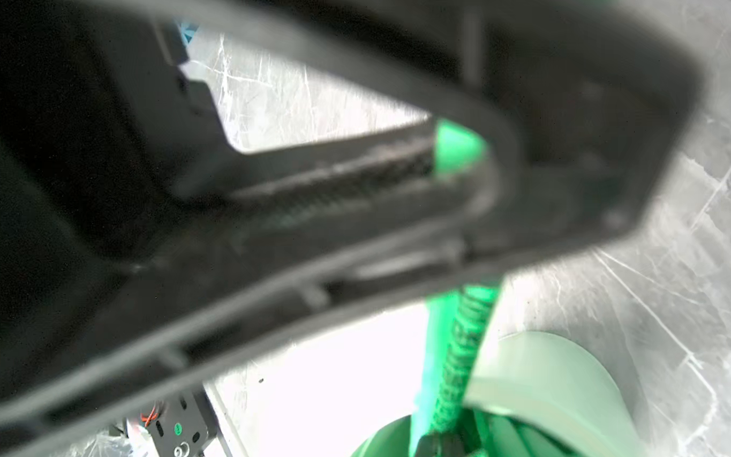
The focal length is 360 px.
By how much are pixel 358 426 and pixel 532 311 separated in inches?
6.30

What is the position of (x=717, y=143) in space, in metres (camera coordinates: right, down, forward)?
(0.204, -0.047, 0.179)

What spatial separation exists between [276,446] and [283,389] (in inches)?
1.78

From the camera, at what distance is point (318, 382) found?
0.306 m

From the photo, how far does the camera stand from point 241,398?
0.350 metres

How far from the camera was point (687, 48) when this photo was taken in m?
0.193

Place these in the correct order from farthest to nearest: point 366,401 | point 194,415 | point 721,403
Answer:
point 194,415 > point 366,401 > point 721,403

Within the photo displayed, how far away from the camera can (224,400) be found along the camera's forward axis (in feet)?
1.183

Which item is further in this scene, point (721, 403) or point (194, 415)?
point (194, 415)

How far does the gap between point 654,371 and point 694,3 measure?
0.689 ft

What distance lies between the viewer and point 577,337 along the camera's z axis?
20.5 centimetres

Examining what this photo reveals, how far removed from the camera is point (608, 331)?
0.645ft

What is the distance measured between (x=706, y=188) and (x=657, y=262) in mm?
47

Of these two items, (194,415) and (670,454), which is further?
(194,415)

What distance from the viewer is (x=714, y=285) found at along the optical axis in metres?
0.171

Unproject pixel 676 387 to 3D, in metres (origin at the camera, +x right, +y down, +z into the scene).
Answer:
(0.177, 0.085, 0.174)

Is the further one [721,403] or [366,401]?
[366,401]

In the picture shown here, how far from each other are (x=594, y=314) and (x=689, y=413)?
69 millimetres

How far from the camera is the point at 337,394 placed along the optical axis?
0.295 metres

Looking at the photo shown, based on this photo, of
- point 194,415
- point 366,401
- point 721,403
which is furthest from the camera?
point 194,415

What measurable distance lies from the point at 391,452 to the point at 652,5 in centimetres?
28.1

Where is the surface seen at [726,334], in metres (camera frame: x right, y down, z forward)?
(0.199, 0.055, 0.165)

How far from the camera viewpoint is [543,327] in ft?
0.712
